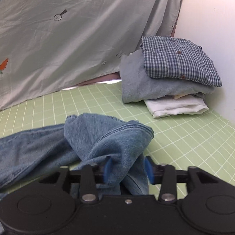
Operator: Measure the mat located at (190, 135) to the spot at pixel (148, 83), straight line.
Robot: Approx. 8.2 inches
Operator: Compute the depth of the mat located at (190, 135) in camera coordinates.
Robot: Approx. 13.9 inches
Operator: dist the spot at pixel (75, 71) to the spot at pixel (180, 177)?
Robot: Approx. 21.5 inches
